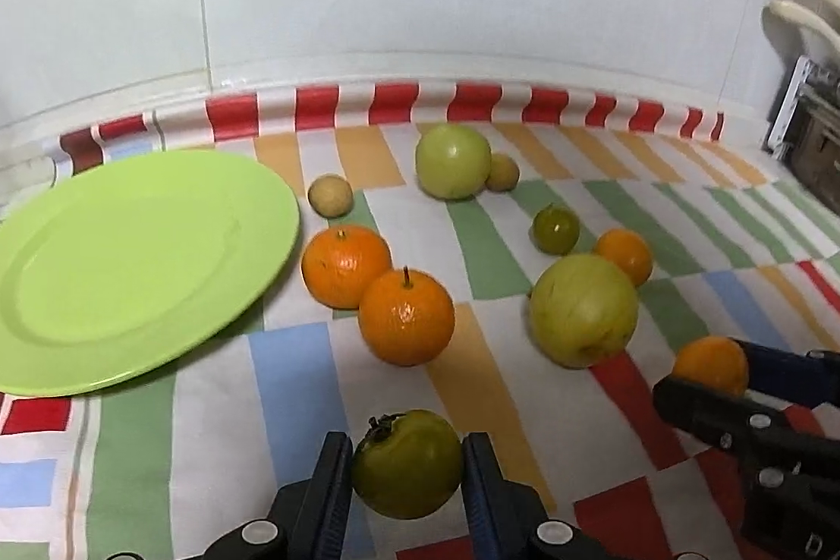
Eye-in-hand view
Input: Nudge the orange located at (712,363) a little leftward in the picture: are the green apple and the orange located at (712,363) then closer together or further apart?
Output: closer together
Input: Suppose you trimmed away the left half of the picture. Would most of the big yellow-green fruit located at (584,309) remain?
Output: yes
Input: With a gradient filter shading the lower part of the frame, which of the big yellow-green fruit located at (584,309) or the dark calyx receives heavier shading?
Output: the dark calyx
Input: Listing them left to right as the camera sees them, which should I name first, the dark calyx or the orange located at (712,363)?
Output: the dark calyx
